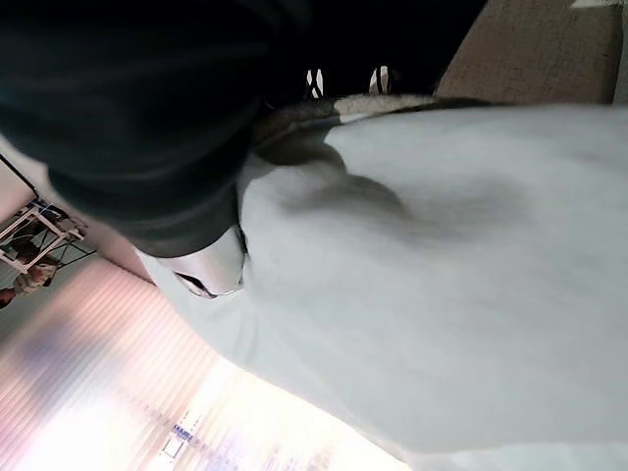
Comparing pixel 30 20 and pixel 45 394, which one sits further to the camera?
pixel 45 394

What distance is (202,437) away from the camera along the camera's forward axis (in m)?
1.358

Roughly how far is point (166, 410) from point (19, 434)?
0.683 meters

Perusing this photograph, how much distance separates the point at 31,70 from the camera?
9.1 centimetres

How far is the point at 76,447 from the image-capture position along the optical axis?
1.361 meters

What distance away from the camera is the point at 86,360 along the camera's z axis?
1.592 metres

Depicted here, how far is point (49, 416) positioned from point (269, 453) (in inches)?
41.52

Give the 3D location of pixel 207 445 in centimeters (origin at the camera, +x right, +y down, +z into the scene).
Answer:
(-39.3, 84.0, 133.6)

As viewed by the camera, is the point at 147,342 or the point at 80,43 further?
the point at 147,342

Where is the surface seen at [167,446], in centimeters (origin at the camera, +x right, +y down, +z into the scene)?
(-56.9, 85.0, 134.4)

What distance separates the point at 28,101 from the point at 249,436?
1516mm

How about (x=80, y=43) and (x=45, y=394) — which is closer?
(x=80, y=43)

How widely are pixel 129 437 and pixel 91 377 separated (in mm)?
376

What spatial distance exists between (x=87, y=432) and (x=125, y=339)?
1.418 feet

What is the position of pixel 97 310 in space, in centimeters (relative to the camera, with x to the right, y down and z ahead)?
(-113.8, 34.0, 175.9)

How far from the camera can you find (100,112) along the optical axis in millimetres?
101

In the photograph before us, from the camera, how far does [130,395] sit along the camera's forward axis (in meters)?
1.476

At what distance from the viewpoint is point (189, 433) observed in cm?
136.9

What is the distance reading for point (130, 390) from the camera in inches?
58.76

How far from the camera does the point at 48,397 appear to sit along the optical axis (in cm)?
149.4

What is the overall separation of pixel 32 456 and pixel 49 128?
75.05 inches
